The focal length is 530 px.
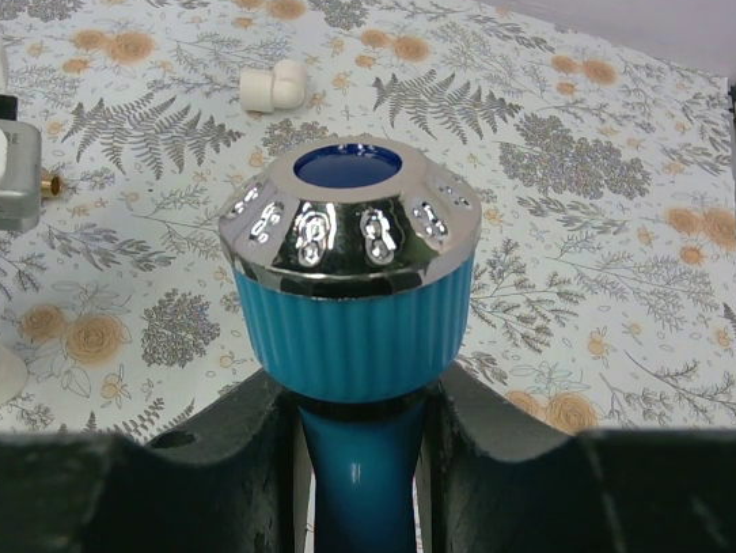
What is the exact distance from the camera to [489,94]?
0.556 meters

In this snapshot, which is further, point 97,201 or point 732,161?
point 732,161

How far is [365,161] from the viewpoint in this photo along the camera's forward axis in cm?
8.3

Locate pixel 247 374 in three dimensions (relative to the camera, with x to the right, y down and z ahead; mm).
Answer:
(-87, 71, 386)

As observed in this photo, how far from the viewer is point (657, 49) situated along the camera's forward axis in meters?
0.622

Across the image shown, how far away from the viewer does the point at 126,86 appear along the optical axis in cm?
50.6

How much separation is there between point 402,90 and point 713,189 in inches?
12.94

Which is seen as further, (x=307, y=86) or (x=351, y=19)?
(x=351, y=19)

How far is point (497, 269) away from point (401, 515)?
37.3 cm

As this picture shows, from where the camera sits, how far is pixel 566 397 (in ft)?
1.328

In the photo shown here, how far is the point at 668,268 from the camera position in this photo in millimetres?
475

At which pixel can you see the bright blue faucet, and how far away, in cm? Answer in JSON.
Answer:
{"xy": [352, 314], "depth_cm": 7.5}

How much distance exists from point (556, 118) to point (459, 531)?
550mm

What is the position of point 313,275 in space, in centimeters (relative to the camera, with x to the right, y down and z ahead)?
(-0.7, 0.0, 7.0)

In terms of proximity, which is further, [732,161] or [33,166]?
[732,161]

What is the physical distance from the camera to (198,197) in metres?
0.455

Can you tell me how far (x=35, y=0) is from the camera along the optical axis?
549 mm

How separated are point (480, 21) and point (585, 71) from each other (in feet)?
0.441
